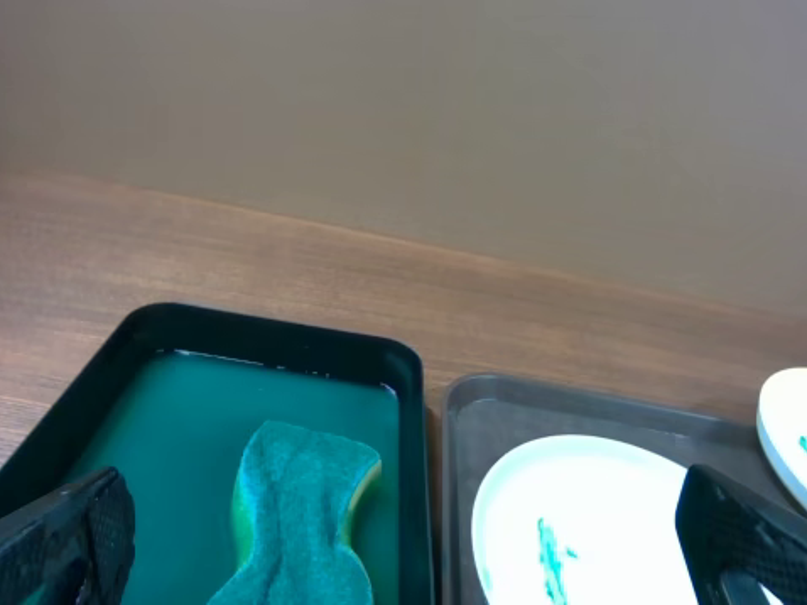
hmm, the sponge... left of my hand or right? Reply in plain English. Going by the photo, left.
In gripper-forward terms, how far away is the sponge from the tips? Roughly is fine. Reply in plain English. That'd be 130 millimetres.
